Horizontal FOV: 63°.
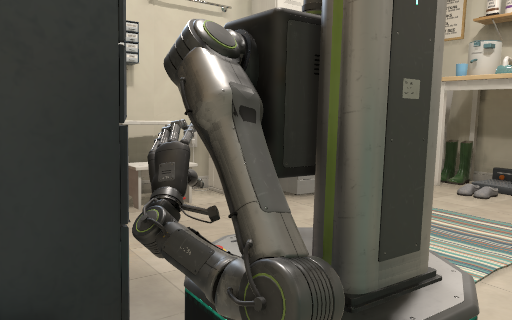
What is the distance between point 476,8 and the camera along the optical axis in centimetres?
380.3

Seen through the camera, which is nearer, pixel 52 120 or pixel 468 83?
pixel 52 120

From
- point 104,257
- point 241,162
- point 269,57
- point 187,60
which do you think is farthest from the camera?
point 104,257

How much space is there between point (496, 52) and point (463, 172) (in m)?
1.02

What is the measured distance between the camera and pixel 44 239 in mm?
826

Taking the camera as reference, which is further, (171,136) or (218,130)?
(171,136)

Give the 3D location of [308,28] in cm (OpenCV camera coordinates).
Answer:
(9.2, -23.0, 73.5)

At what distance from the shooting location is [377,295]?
2.317 ft

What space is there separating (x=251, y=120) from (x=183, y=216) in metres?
1.74

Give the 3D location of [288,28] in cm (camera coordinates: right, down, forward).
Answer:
(5.5, -22.2, 71.0)

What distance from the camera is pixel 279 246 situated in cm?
52.6

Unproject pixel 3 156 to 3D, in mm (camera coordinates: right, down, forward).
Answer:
(-462, -6, 771)

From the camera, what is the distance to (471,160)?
3.84 metres

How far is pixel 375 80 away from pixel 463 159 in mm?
3416

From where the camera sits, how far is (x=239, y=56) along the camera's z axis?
730 mm

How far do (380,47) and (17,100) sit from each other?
25.43 inches

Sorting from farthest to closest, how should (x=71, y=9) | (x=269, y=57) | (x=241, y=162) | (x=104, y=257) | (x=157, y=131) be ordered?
(x=157, y=131) > (x=104, y=257) > (x=71, y=9) > (x=269, y=57) > (x=241, y=162)

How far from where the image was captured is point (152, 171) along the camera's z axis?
85.6 centimetres

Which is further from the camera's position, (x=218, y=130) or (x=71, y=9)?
(x=71, y=9)

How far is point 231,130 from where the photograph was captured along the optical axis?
60.5 centimetres

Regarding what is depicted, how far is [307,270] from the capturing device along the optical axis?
0.51m

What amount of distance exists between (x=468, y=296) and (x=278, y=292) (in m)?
0.44

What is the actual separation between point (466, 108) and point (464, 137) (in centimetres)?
27.0
